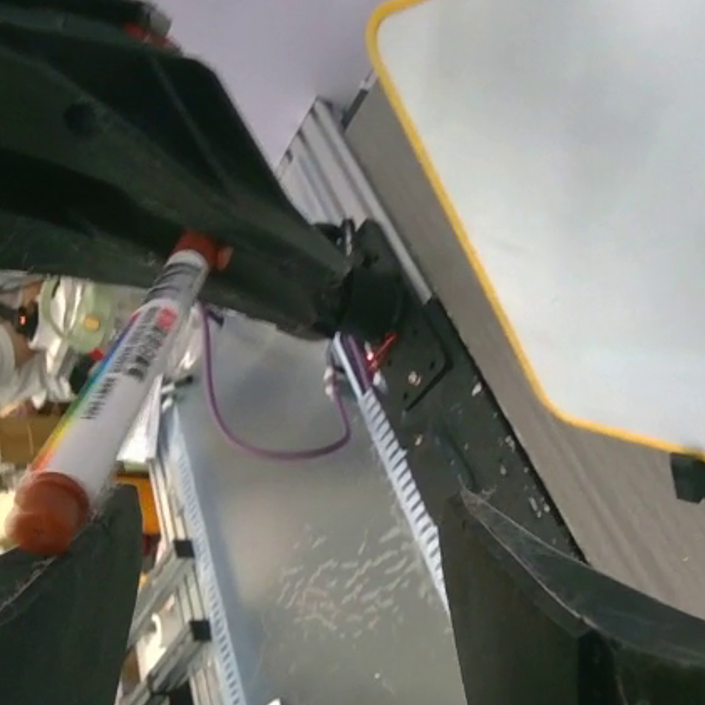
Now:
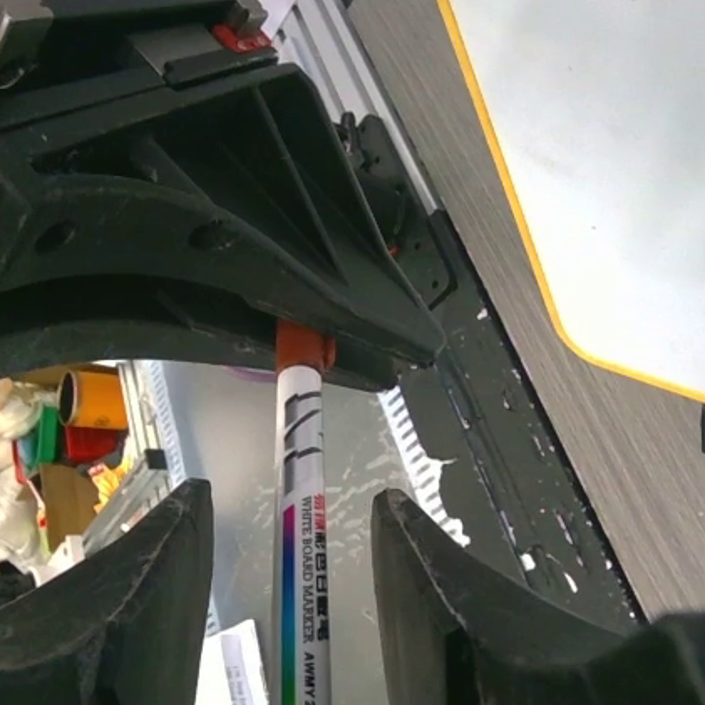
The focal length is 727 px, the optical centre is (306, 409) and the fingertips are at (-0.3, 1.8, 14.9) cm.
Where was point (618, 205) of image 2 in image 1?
[569, 279]
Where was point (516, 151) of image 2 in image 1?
[479, 236]
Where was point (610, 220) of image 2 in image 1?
[565, 292]
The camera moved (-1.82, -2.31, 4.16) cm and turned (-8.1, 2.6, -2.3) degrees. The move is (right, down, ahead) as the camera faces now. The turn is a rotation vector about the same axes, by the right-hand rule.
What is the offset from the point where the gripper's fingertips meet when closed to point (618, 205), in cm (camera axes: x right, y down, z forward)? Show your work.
In image 1: (569, 279)
Lens distortion: small
Corrected for the turn = (569, 279) rotated by (8.1, -2.6, 2.3) degrees = (548, 183)
Shift in x = 548 - 618 = -70 px
Pixels from centre = 548 - 306 = 242 px
Depth = (focal length * move right - pixels from centre * move ahead) / shift = (727 * (-1.82) - 242 * 4.16) / (-70) = (-1323.14 - 1006.72) / (-70) = -2329.86 / (-70) = 33.3 cm
Right of the camera = (x - centre x) * depth / focal length = (618 - 306) * 33.3 / 727 = 14.3 cm
Down from the camera = (y - centre y) * depth / focal length = (205 - 409) * 33.3 / 727 = -9.3 cm
From the fingertips = (right, down, depth) - fingertips = (14.3, -9.3, 33.3) - (-0.3, 1.8, 14.9) = (14.6, -11.1, 18.4) cm
If I closed now, would that point be between the fingertips? no
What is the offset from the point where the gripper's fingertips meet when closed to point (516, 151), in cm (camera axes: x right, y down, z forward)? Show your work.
In image 1: (479, 236)
Lens distortion: small
Corrected for the turn = (479, 236) rotated by (8.1, -2.6, 2.3) degrees = (460, 132)
Shift in x = 460 - 516 = -56 px
Pixels from centre = 460 - 306 = 154 px
Depth = (focal length * move right - pixels from centre * move ahead) / shift = (727 * (-1.82) - 154 * 4.16) / (-56) = (-1323.14 - 640.64) / (-56) = -1963.78 / (-56) = 35.1 cm
Right of the camera = (x - centre x) * depth / focal length = (516 - 306) * 35.1 / 727 = 10.1 cm
Down from the camera = (y - centre y) * depth / focal length = (151 - 409) * 35.1 / 727 = -12.5 cm
From the fingertips = (right, down, depth) - fingertips = (10.1, -12.5, 35.1) - (-0.3, 1.8, 14.9) = (10.4, -14.3, 20.2) cm
If I closed now, would that point be between the fingertips? no
